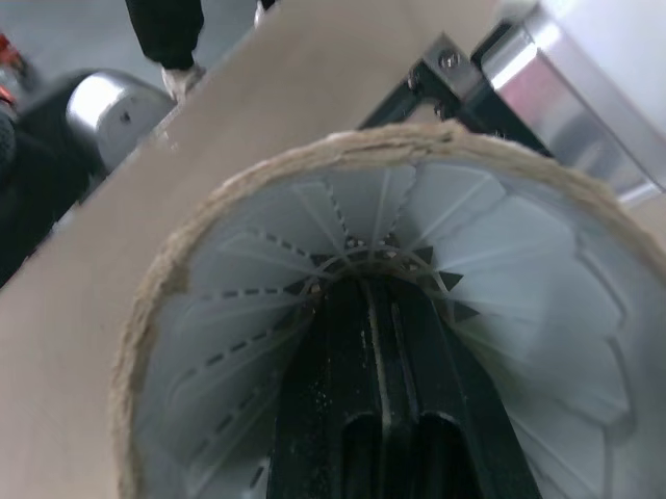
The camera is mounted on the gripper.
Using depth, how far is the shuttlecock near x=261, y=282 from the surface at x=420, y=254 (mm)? 33 millimeters.
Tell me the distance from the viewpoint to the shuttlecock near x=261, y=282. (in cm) 7.3 centimeters.
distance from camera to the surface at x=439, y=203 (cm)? 6.9 centimeters.
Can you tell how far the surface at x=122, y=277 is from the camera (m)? 0.188 meters.
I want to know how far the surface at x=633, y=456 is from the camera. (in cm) 6.1 centimeters.
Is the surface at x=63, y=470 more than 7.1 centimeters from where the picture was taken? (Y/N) Y.
